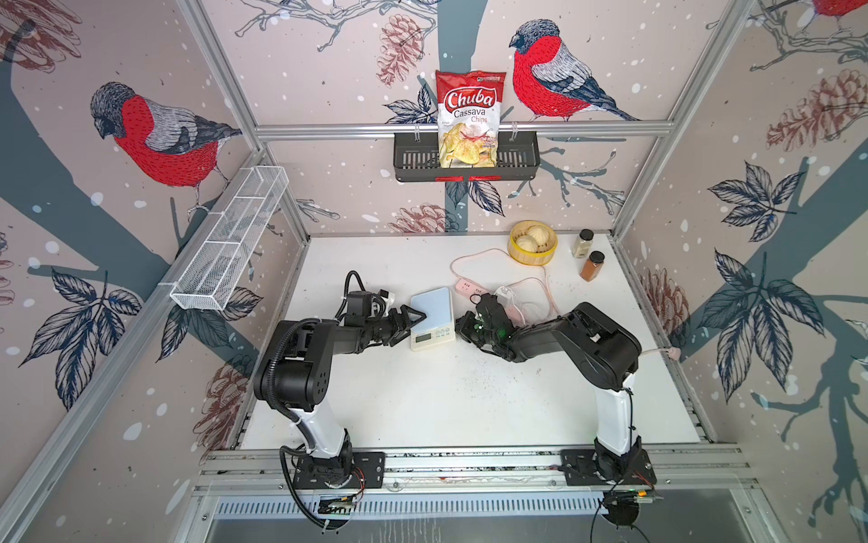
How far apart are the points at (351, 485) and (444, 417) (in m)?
0.254
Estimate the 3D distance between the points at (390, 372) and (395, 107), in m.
0.748
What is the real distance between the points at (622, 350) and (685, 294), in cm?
56.4
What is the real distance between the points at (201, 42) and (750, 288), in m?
1.369
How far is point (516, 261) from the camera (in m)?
1.137
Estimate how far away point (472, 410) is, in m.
0.838
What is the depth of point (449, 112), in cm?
87.9
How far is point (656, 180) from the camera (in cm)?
105.5
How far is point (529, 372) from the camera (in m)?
0.891
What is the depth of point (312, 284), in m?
1.099
